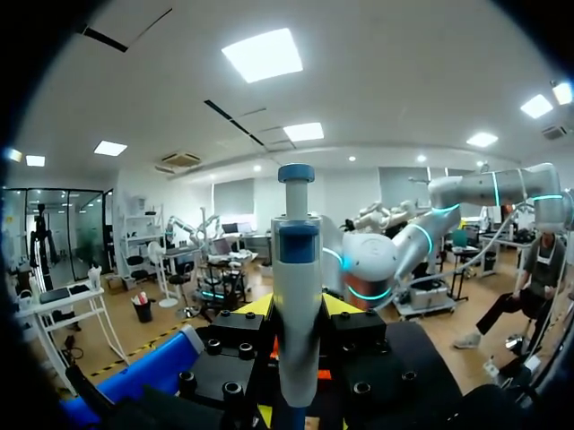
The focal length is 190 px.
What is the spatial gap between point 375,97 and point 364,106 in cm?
26.0

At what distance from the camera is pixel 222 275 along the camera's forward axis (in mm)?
2735

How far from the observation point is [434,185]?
0.469m

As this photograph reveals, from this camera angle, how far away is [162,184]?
165.94 inches

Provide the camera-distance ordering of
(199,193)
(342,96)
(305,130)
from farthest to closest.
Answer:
(199,193), (305,130), (342,96)

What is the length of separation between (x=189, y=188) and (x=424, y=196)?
7.130m

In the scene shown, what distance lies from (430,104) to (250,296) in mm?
3912

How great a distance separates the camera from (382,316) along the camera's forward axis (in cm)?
188.5

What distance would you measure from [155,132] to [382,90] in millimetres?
3167

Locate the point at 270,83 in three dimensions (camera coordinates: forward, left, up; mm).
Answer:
(1625, 275, 1516)

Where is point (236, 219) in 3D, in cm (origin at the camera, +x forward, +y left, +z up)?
(573.4, 185.4, 14.1)

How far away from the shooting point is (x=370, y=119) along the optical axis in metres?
2.453

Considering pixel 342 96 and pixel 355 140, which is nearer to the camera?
pixel 342 96

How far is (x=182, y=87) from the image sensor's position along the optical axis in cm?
133.9

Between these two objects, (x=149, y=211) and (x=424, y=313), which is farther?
(x=149, y=211)

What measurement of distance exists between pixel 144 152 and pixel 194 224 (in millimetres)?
3137

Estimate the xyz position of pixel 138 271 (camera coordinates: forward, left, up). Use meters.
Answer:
(2.093, 2.392, -0.722)

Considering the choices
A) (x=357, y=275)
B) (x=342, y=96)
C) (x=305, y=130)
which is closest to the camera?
(x=357, y=275)

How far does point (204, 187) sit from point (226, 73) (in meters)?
5.180

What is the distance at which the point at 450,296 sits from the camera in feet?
5.639

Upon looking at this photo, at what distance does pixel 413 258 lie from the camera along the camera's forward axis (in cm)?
38.8

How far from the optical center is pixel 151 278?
132.35 inches

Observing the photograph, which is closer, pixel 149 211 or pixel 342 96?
pixel 342 96
